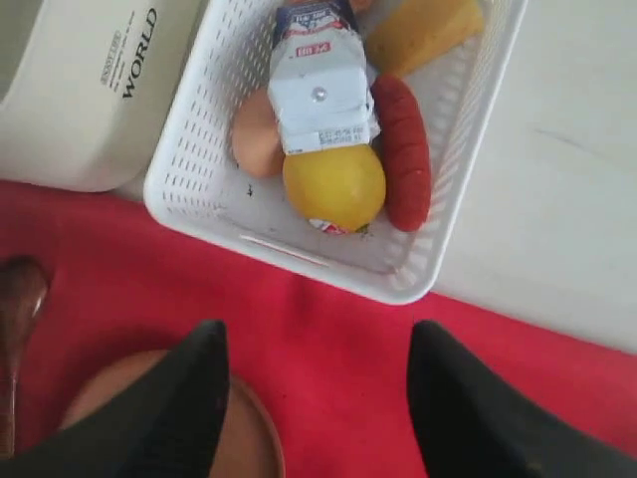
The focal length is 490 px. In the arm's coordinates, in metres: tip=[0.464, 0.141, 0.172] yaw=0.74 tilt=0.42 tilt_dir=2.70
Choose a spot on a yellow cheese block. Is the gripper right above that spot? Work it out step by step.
Yellow cheese block: at (421, 30)
Where the gripper would land: (353, 300)
Gap right in the picture ≈ 0.032 m
Gap up in the picture ≈ 0.148 m
Picture right, in the arm's axes = (cos(yaw), sin(yaw)) = (cos(0.74), sin(0.74)) = (0.738, 0.674)
Picture up, in the arm's axes = (-sin(yaw), cos(yaw)) = (-0.674, 0.738)
Move = gap right · picture right + gap up · picture up = 0.032 · (0.738, 0.674) + 0.148 · (-0.674, 0.738) = (-0.076, 0.131) m
Target = tip + move = (0.464, 0.141) + (-0.076, 0.131) = (0.388, 0.272) m
Length of the move = √((-0.076)² + 0.131²) = 0.151 m
Lined up (within 0.02 m)? 0.151 ≥ 0.02, so no
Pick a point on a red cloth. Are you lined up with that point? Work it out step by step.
Red cloth: at (321, 351)
Where the gripper would land: (353, 300)
Gap right in the picture ≈ -0.024 m
Gap up in the picture ≈ -0.042 m
Picture right, in the arm's axes = (cos(yaw), sin(yaw)) = (cos(0.74), sin(0.74)) = (0.738, 0.674)
Picture up, in the arm's axes = (-sin(yaw), cos(yaw)) = (-0.674, 0.738)
Move = gap right · picture right + gap up · picture up = -0.024 · (0.738, 0.674) + (-0.042) · (-0.674, 0.738) = (0.011, -0.047) m
Target = tip + move = (0.464, 0.141) + (0.011, -0.047) = (0.475, 0.094) m
Length of the move = √(0.011² + (-0.047)²) = 0.048 m
Lined up (within 0.02 m)? 0.048 ≥ 0.02, so no
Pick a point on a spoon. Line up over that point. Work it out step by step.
Spoon: at (23, 279)
Where the gripper would land: (353, 300)
Gap right in the picture ≈ -0.224 m
Gap up in the picture ≈ -0.004 m
Picture right, in the arm's axes = (cos(yaw), sin(yaw)) = (cos(0.74), sin(0.74)) = (0.738, 0.674)
Picture up, in the arm's axes = (-sin(yaw), cos(yaw)) = (-0.674, 0.738)
Move = gap right · picture right + gap up · picture up = -0.224 · (0.738, 0.674) + (-0.004) · (-0.674, 0.738) = (-0.163, -0.154) m
Target = tip + move = (0.464, 0.141) + (-0.163, -0.154) = (0.301, -0.013) m
Length of the move = √((-0.163)² + (-0.154)²) = 0.224 m
Lined up before moving (within 0.02 m)? 0.224 ≥ 0.02, so no
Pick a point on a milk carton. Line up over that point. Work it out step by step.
Milk carton: at (321, 100)
Where the gripper would land: (353, 300)
Gap right in the picture ≈ -0.016 m
Gap up in the picture ≈ 0.092 m
Picture right, in the arm's axes = (cos(yaw), sin(yaw)) = (cos(0.74), sin(0.74)) = (0.738, 0.674)
Picture up, in the arm's axes = (-sin(yaw), cos(yaw)) = (-0.674, 0.738)
Move = gap right · picture right + gap up · picture up = -0.016 · (0.738, 0.674) + 0.092 · (-0.674, 0.738) = (-0.074, 0.057) m
Target = tip + move = (0.464, 0.141) + (-0.074, 0.057) = (0.390, 0.198) m
Length of the move = √((-0.074)² + 0.057²) = 0.093 m
Lined up before moving (within 0.02 m)? 0.093 ≥ 0.02, so no
